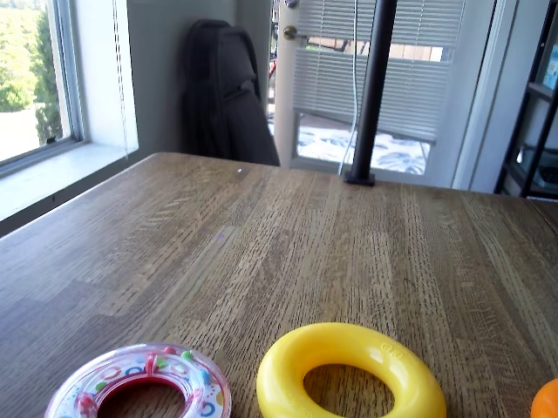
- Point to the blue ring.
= no blue ring in this image
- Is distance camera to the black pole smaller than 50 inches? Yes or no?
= yes
